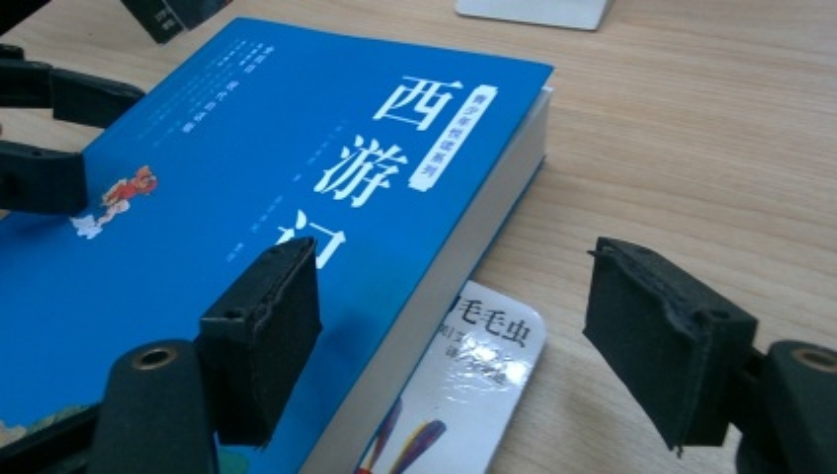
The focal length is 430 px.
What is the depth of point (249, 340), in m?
0.060
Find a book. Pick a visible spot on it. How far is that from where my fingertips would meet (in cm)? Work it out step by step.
Where the fingertips would meet: pixel (451, 261), depth ≈ 11.2 cm
Book: pixel (443, 425), depth ≈ 12.0 cm
Ahead = object depth − fingertip depth = 12.0 − 11.2 = 0.8 cm
Right of the fingertips ≈ -0.2 cm
Down from the fingertips ≈ 4.7 cm
Total distance = √(ahead² + right² + down²) = √(0.8² + (-0.2)² + 4.7²) = 4.8 cm
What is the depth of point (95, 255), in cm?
14.2
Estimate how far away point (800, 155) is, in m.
0.152
